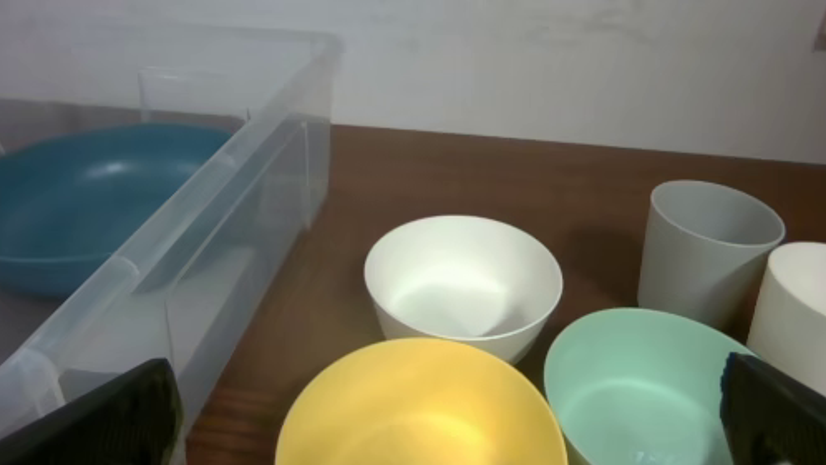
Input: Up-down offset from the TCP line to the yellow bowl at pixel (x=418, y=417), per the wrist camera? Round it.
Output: down 15 centimeters
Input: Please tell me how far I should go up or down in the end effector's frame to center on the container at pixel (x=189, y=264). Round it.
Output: down 5 centimeters
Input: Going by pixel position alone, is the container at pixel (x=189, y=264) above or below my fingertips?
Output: above
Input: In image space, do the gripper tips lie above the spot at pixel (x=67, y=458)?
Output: yes
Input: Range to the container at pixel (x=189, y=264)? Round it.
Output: about 23 centimeters
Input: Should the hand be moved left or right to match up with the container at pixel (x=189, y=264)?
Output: left
